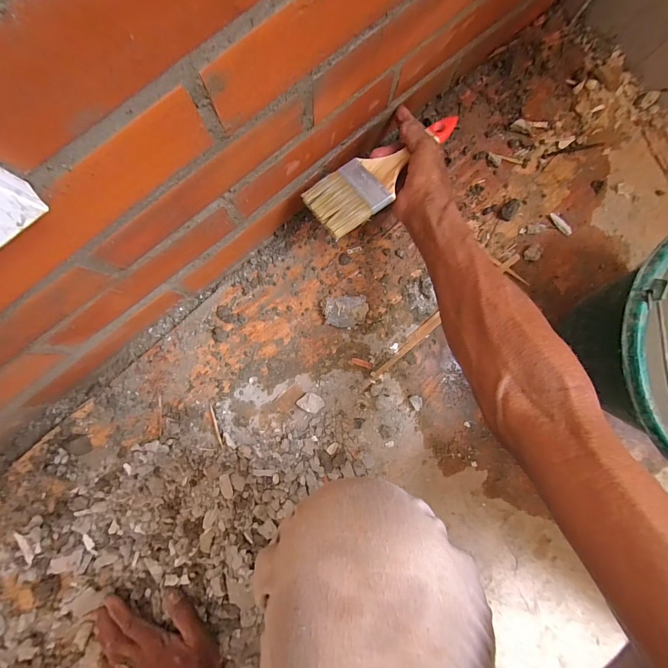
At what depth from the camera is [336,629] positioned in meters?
0.146

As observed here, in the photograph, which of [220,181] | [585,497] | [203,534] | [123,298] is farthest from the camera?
[203,534]

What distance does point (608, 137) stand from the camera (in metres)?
0.492

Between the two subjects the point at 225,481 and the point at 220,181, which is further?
the point at 225,481

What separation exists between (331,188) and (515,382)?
0.964 feet

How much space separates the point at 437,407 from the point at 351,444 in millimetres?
134

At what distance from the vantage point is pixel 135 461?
17.76 inches

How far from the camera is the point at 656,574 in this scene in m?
0.152

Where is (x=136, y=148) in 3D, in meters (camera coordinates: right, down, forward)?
(-0.133, -0.125, 0.221)

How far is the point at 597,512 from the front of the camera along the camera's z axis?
0.583ft

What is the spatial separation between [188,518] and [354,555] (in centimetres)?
37.7

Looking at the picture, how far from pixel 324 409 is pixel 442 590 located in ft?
1.037

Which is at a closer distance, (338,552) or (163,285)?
(338,552)

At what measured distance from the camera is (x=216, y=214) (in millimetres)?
354

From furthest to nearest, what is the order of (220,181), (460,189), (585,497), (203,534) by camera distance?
(460,189)
(203,534)
(220,181)
(585,497)

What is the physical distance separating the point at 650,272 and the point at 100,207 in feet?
1.549

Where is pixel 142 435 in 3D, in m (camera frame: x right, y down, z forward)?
(-0.270, 0.142, 0.461)

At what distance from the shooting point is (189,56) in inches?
7.69

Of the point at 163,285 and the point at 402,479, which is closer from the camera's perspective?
the point at 163,285

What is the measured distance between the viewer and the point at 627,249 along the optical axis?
48.6 cm

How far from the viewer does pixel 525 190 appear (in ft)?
1.609

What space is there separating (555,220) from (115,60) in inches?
21.27

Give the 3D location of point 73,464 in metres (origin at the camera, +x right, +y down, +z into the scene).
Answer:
(-0.361, 0.181, 0.454)
